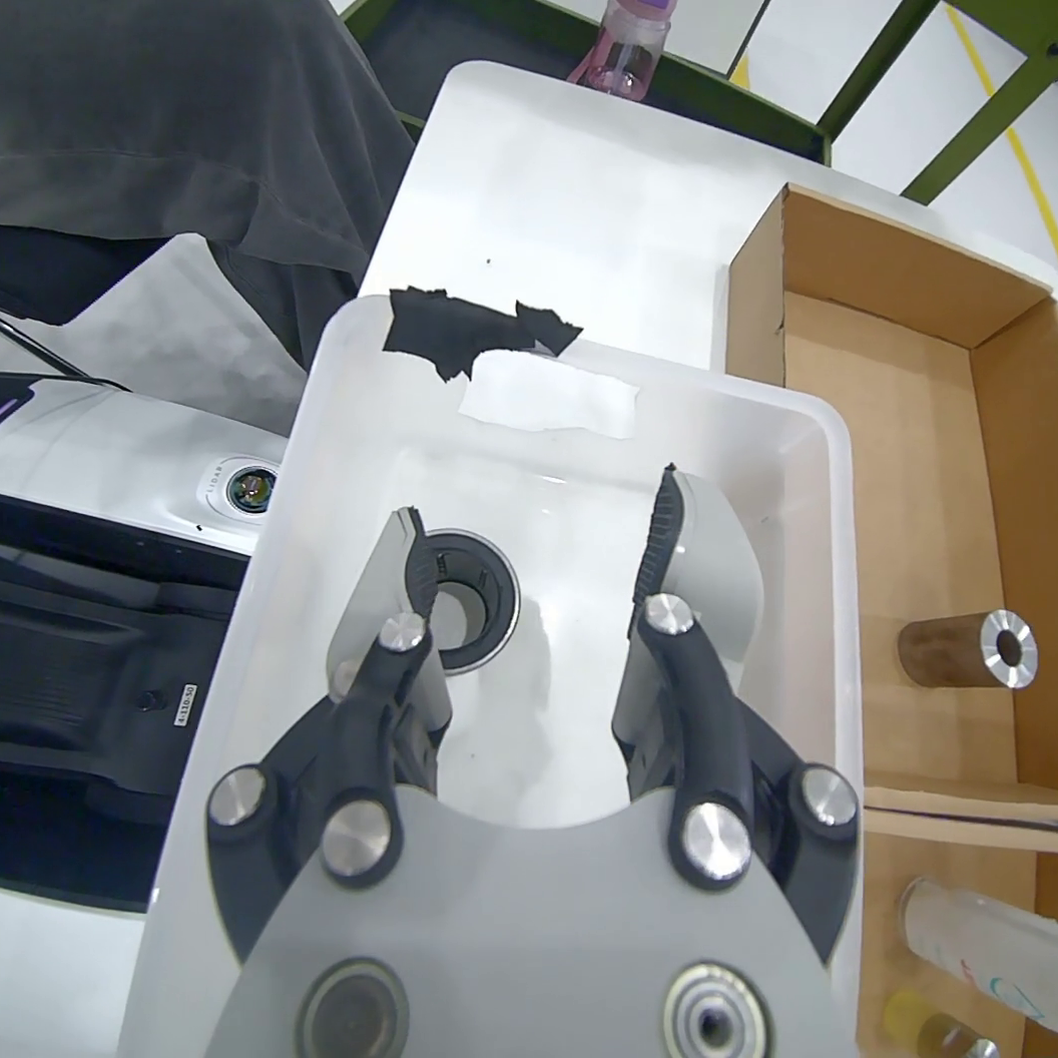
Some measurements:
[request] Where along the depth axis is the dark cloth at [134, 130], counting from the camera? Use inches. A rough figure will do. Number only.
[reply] 12
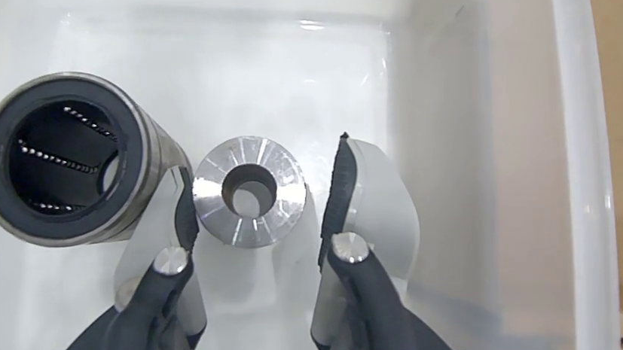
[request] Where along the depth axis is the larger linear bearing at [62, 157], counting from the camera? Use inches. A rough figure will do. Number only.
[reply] 5
